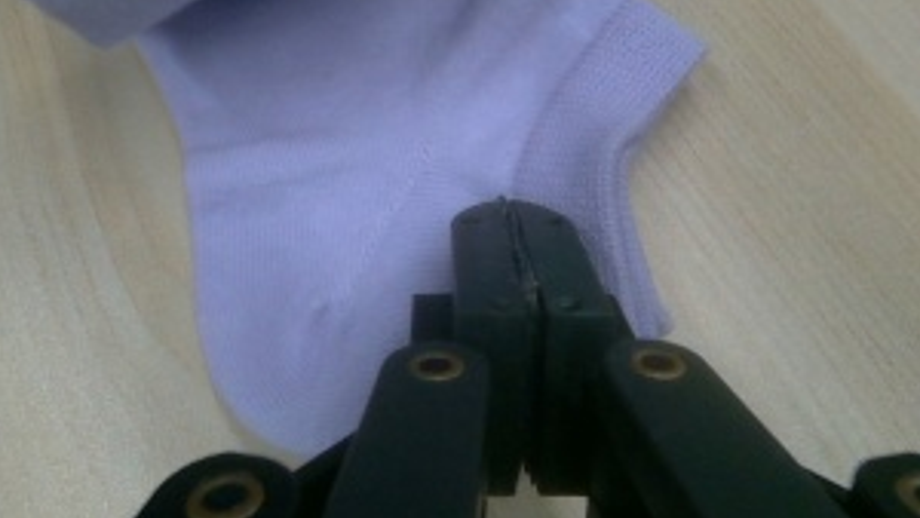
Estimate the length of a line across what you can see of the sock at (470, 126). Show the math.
Actual size ≈ 9.1 cm
Edge pixels: (191, 222), (699, 48)
Size in the image = sqrt((699 - 191)^2 + (222 - 48)^2) = 537 px
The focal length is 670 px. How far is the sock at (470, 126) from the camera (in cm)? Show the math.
Depth = focal length * actual size / size in the image = 670 * 9.1 / 537 = 11.4 cm
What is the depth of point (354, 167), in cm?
10.7
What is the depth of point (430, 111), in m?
0.11
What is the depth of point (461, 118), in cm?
10.7
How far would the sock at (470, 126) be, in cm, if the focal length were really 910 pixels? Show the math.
Depth = focal length * actual size / size in the image = 910 * 9.1 / 537 = 15.4 cm
